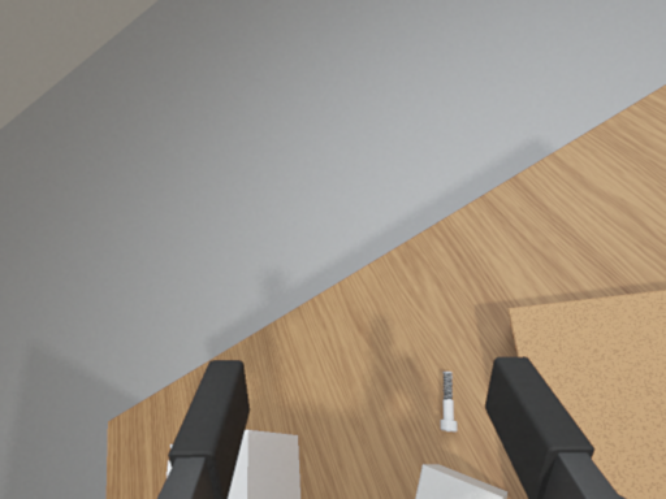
<question>For the gripper to line up with the bolt seen at 448,404, what vertical move in the gripper's frame is needed in cm?</question>
<answer>down 9.1</answer>
<question>How far is it, along the gripper's heading, from the fingertips to the cube seen at 266,467 in cm?</question>
<answer>6.3</answer>
<question>To have my jaws aim straight at the cube seen at 266,467, which way in my camera view: up or down?</question>
<answer>down</answer>
<question>how far left-right is the cube seen at 266,467 relative to the hand
Report lengths in cm.</question>
<answer>left 4.9</answer>
<question>Distance, please: fingertips to the spot at pixel 316,352. Report lengths in cm.</question>
<answer>17.6</answer>
<question>For alignment with the bolt seen at 448,404, is a left correction of the hand required? Return a boolean.</question>
<answer>false</answer>
